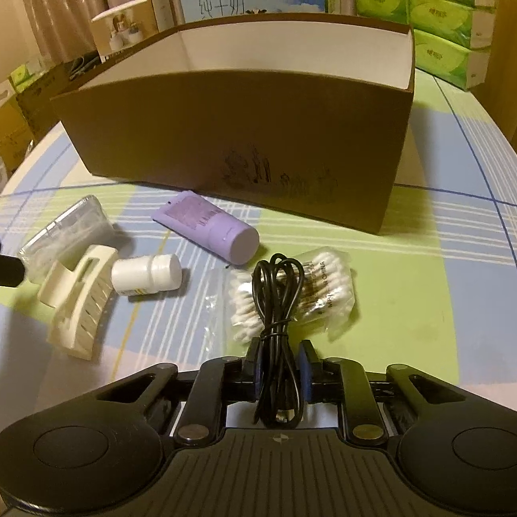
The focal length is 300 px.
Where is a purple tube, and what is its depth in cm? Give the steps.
Position in the image: (191, 216)
Opposite edges: (198, 244), (218, 207)
Apparent size = √((218 − 198)² + (244 − 207)²) = 42 px
Physical size ≈ 3.0 cm
Depth = focal length × physical size ÷ apparent size = 300 × 3.0 ÷ 42 = 21.4 cm
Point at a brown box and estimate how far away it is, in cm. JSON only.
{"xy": [286, 112], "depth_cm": 15.7}
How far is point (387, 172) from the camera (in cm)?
16.7
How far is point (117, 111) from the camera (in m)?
0.197
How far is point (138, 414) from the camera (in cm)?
5.9
